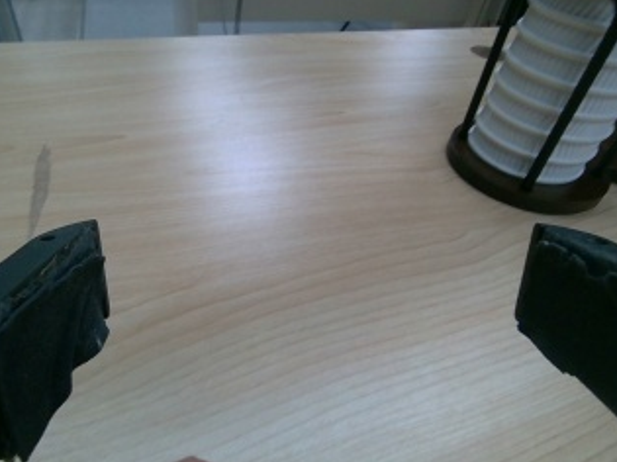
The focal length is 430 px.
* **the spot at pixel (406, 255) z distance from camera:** 243 mm
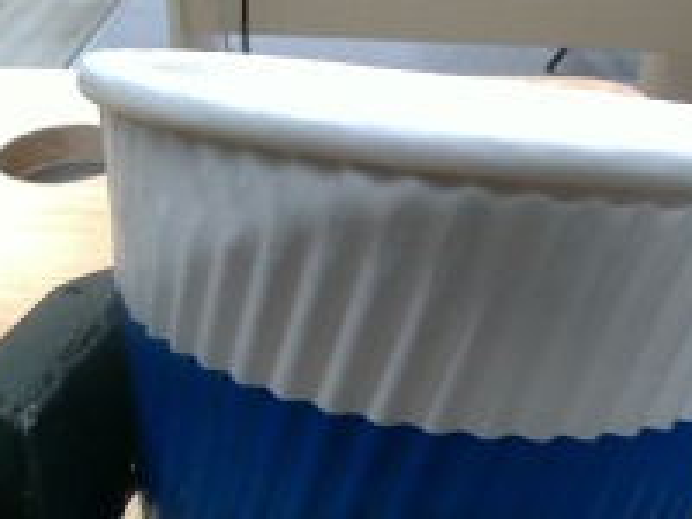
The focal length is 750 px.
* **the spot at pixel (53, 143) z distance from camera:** 295 mm
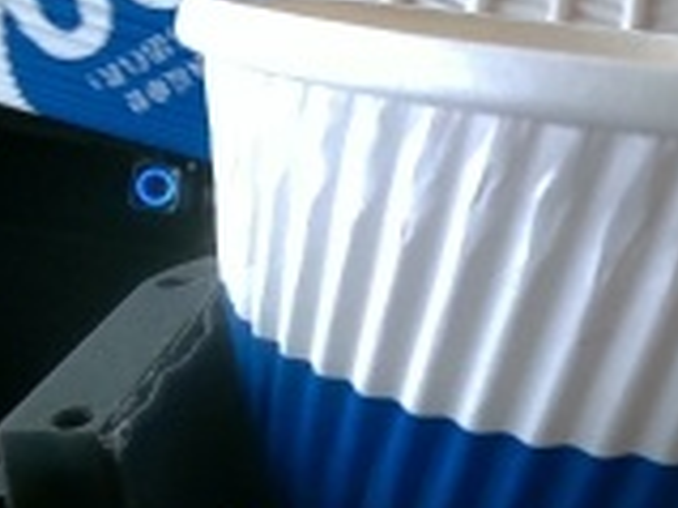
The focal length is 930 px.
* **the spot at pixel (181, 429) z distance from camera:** 78 mm
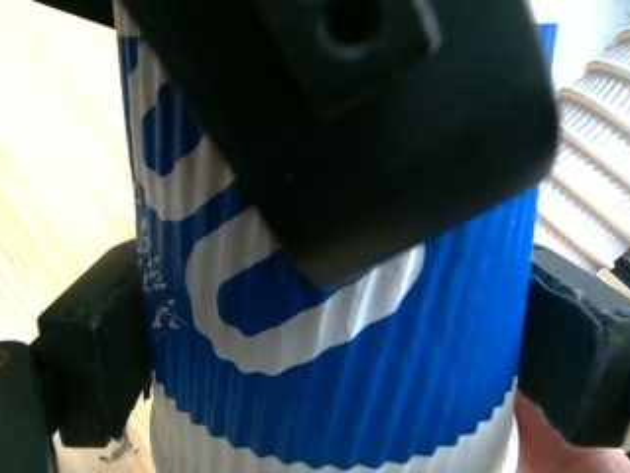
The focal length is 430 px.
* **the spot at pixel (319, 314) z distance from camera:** 54 mm
